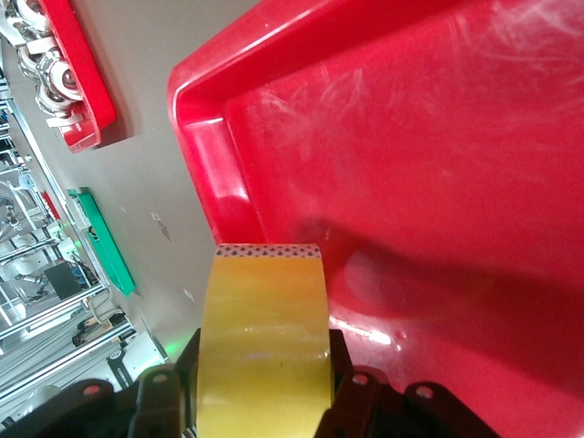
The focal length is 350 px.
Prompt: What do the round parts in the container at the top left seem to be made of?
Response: Shiny, silvery metal

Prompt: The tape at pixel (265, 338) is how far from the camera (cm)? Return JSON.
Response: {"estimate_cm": 13.2}

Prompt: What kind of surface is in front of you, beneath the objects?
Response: It is a flat, plain grey surface with a few small marks on it.

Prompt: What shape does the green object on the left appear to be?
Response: Long and narrow, roughly rectangular

